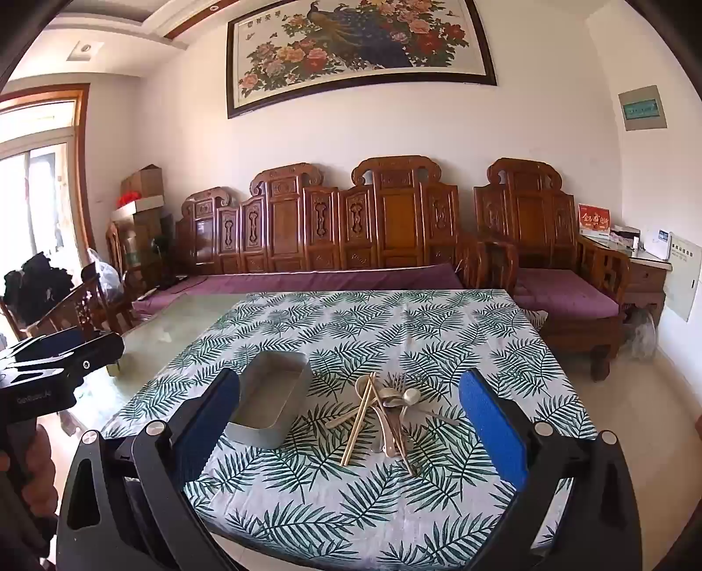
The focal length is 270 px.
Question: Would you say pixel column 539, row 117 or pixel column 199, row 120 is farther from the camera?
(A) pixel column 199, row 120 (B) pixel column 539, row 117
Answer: A

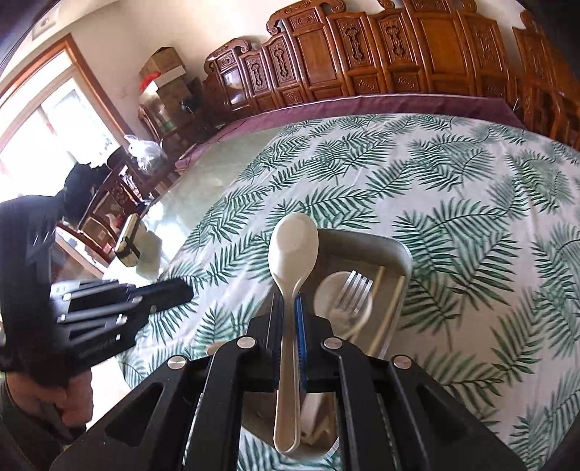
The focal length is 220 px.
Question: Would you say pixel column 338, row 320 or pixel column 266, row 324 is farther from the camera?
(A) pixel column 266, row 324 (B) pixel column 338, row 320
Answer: B

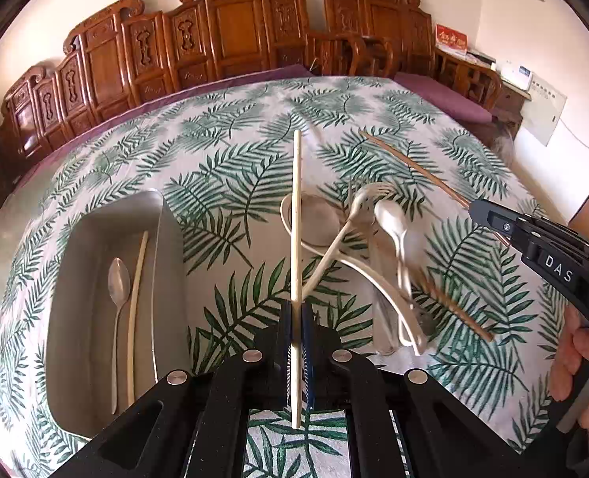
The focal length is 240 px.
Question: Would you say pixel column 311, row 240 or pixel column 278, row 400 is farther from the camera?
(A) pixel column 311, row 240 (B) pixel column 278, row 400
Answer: A

